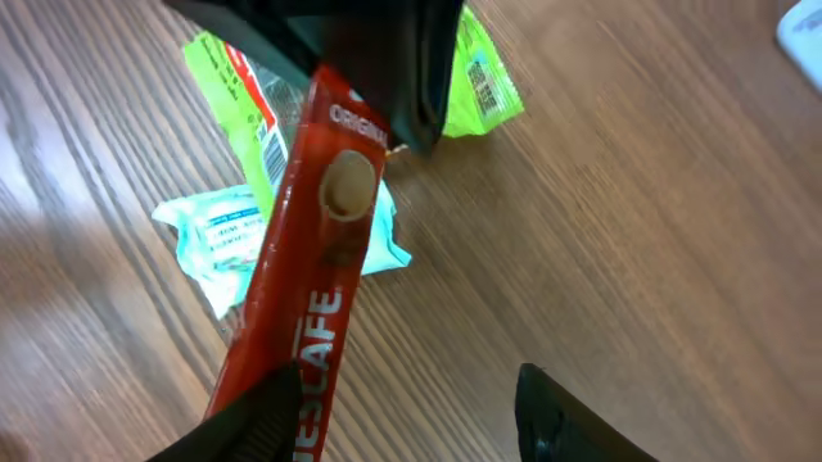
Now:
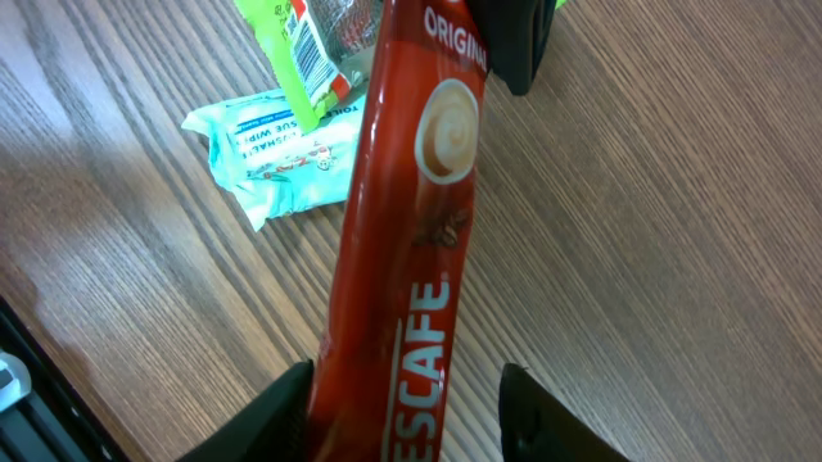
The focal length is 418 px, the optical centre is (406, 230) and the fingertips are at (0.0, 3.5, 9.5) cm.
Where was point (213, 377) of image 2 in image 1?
out of view
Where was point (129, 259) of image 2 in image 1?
[86, 343]
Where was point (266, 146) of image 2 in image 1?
[233, 241]
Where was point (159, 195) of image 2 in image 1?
[124, 279]
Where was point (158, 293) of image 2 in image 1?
[114, 377]
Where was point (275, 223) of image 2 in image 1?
[238, 308]
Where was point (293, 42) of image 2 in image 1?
[263, 148]
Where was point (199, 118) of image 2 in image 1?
[171, 210]
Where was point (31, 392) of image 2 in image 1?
out of view
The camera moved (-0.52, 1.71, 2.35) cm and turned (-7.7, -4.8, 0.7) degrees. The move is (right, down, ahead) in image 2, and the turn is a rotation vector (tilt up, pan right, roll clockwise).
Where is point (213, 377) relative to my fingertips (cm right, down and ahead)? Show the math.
In image 1: out of view, so can't triangulate
Estimated depth ≈ 23.7 cm
Right of the camera ≈ -11.1 cm
Down from the camera ≈ 8.5 cm
From the fingertips = (right, down, depth) - fingertips = (-11.1, 8.5, 23.7) - (0.0, 3.5, 9.5) = (-11.1, 5.0, 14.2) cm
Between the fingers? no
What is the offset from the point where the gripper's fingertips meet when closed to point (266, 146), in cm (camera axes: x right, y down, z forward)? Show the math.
In image 1: (233, 241)
Lens distortion: small
Corrected for the turn = (233, 241) rotated by (7.7, 4.8, -0.7) degrees = (272, 187)
Parallax in y = 187 - 146 = 41 px
Pixels from centre = 187 - 230 = -43 px
Depth = (focal length × move down - pixels from centre × move ahead) / parallax = (418 × 1.71 - (-43) × 2.35) / 41 = (714.78 - (-101.05)) / 41 = 815.83 / 41 = 19.9 cm
Right of the camera = (x - centre x) × depth / focal length = (266 - 406) × 19.9 / 418 = -6.7 cm
Down from the camera = (y - centre y) × depth / focal length = (146 - 230) × 19.9 / 418 = -4.0 cm
From the fingertips = (right, down, depth) - fingertips = (-6.7, -4.0, 19.9) - (0.0, 3.5, 9.5) = (-6.7, -7.5, 10.4) cm
Between the fingers? no
